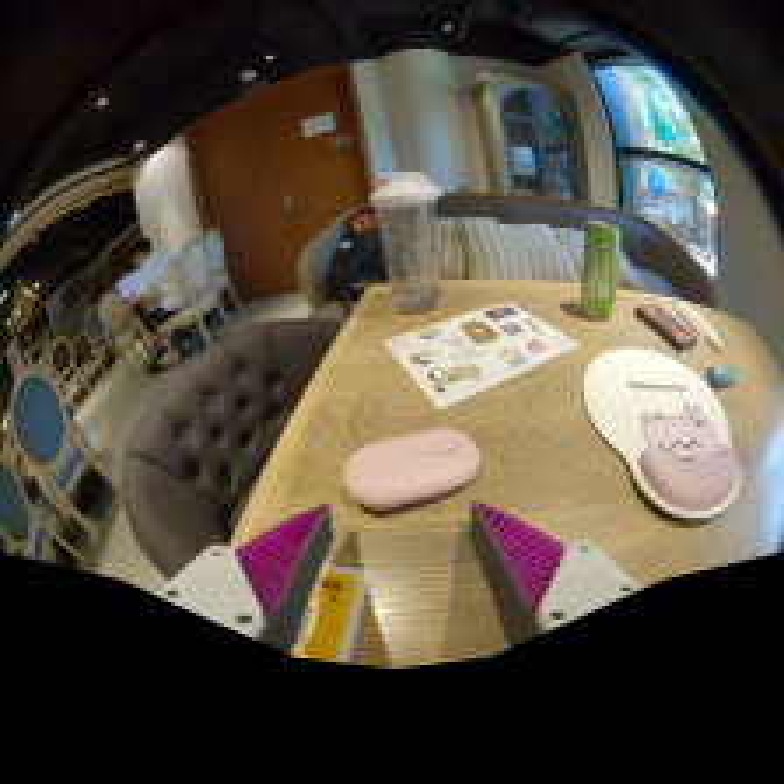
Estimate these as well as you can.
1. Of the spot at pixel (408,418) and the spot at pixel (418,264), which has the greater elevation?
spot at pixel (418,264)
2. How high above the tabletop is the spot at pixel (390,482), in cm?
2.1
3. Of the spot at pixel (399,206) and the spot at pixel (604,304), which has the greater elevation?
spot at pixel (399,206)
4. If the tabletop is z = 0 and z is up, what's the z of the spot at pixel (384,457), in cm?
2.0
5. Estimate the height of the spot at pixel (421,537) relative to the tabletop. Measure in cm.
0.0
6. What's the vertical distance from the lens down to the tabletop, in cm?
20.7
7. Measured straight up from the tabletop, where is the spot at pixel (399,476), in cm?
2.1
